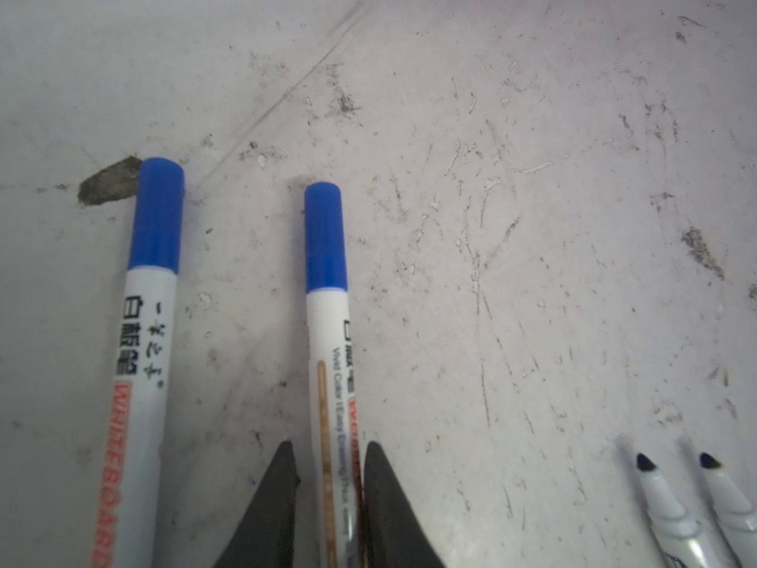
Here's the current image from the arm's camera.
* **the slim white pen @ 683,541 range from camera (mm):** 108
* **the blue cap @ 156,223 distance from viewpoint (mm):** 97
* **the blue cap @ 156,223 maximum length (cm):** 3.3
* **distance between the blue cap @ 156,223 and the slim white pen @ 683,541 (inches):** 7.8
